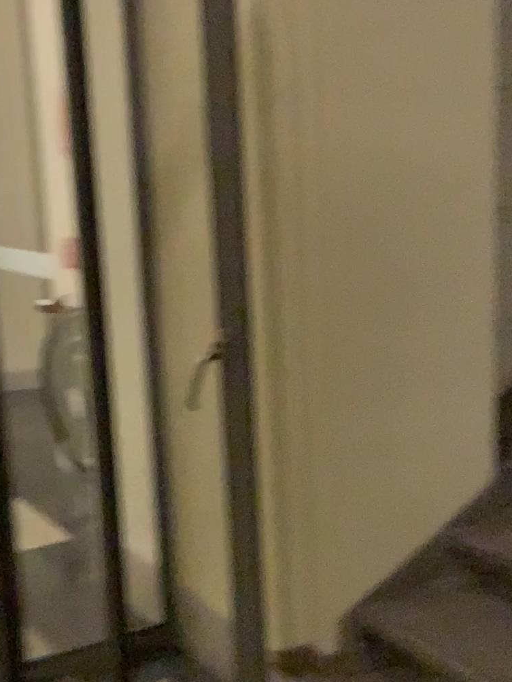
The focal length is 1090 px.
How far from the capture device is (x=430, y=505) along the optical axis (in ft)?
9.51

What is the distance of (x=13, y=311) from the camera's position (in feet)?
16.0

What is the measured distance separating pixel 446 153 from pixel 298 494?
0.93 meters

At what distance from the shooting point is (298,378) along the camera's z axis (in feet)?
8.57

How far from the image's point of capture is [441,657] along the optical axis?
99.2 inches

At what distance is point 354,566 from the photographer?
9.14 ft

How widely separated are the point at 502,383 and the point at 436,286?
0.69 meters

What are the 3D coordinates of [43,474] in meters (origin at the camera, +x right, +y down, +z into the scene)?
(-0.89, 0.56, 4.57)

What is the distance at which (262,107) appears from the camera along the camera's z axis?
2.53 meters

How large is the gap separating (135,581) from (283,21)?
172 centimetres

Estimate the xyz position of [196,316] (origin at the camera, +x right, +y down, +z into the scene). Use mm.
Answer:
(-148, -60, 2713)

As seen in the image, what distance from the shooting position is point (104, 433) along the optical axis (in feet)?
8.35

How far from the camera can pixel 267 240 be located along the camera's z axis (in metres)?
2.55

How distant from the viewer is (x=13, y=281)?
483 centimetres

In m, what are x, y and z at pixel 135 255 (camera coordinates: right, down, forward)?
(-0.35, -0.25, 3.17)
